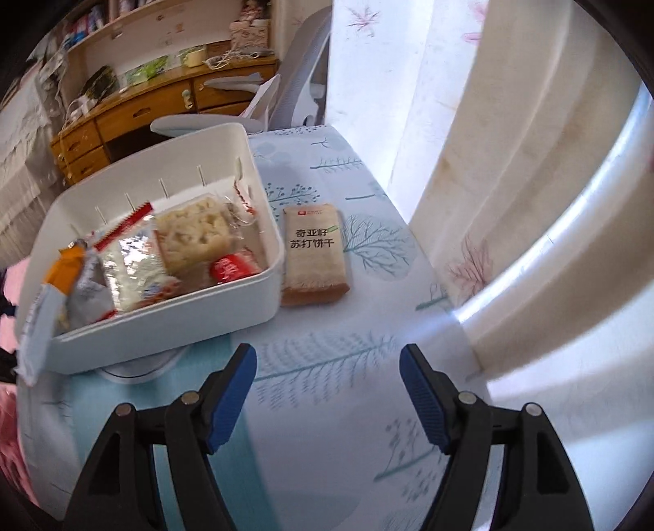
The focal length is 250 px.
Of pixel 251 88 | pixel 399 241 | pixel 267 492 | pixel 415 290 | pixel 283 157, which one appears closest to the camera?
pixel 267 492

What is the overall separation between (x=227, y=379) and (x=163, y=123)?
0.498 meters

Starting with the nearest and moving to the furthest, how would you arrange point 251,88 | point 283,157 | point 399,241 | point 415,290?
point 415,290 → point 399,241 → point 283,157 → point 251,88

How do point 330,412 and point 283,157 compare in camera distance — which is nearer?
point 330,412

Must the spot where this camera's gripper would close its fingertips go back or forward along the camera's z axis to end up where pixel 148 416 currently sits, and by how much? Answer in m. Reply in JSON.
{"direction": "back", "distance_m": 0.068}

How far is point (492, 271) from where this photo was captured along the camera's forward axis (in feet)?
0.605

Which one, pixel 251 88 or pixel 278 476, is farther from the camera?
pixel 251 88

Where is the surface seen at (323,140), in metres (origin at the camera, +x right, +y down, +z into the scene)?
(-0.008, -0.251, 0.397)

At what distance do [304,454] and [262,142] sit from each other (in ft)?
1.475

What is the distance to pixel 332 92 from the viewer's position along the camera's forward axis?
371 millimetres

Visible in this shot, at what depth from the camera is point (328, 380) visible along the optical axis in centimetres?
19.9

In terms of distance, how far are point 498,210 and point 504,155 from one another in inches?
1.82

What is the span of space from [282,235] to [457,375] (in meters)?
0.237

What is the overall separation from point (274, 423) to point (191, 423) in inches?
5.43

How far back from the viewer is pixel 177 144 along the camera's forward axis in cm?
24.2

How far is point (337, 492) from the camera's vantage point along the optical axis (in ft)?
0.487

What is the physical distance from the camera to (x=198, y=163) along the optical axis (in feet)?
0.916

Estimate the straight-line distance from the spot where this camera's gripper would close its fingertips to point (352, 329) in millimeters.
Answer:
99

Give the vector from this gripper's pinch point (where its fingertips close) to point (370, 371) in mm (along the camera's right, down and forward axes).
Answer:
(36, 42, 77)

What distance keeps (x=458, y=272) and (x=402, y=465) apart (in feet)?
0.623

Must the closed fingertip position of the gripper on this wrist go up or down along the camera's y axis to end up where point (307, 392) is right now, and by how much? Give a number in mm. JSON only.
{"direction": "down", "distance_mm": 56}

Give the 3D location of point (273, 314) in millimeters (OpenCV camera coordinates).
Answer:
(-47, 29, 211)

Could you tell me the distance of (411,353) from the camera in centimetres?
10.1

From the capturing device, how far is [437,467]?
16.1cm

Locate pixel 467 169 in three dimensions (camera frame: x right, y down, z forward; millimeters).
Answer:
(121, -97, 177)

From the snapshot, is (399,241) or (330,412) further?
(399,241)

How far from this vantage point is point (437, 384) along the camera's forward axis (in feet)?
0.263
